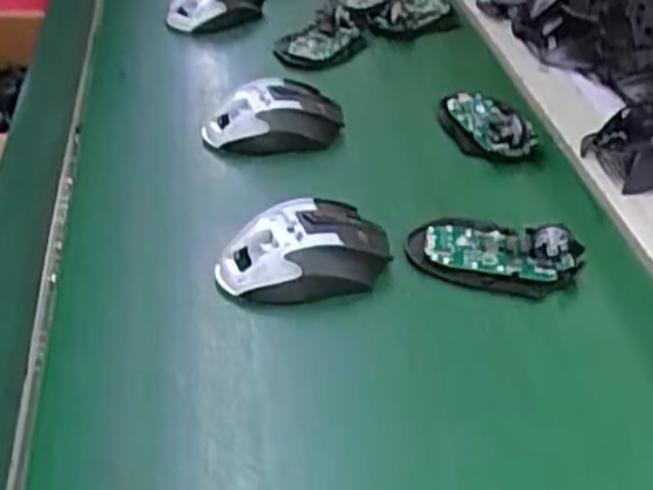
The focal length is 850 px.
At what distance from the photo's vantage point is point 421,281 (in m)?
0.565

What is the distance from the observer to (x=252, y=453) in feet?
1.476

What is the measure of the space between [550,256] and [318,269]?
161 mm

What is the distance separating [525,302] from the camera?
556 mm

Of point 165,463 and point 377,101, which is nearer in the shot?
point 165,463

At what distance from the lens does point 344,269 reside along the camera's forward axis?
0.549 meters

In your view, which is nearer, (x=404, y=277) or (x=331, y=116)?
(x=404, y=277)

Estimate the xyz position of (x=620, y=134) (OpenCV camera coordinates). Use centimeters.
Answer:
(24.8, -9.3, 72.3)

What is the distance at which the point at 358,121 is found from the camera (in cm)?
74.6

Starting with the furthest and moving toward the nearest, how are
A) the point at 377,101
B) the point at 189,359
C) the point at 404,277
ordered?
the point at 377,101 → the point at 404,277 → the point at 189,359

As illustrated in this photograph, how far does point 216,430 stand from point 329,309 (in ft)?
0.390

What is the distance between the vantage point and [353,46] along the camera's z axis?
83.7 cm

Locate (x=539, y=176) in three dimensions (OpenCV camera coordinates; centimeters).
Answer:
(17.4, -5.6, 69.8)

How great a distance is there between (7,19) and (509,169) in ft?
2.700

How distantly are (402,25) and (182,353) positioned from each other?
0.526 meters

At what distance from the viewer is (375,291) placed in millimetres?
551

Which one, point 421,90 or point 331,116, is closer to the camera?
point 331,116

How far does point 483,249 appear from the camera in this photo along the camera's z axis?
0.586 m

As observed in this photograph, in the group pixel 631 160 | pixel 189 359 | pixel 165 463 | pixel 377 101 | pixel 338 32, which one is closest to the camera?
pixel 165 463

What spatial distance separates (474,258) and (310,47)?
1.076 feet

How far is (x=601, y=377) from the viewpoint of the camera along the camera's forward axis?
542mm

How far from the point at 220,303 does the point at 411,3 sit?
52.4 cm

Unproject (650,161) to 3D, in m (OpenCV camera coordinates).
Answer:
(0.258, -0.066, 0.682)
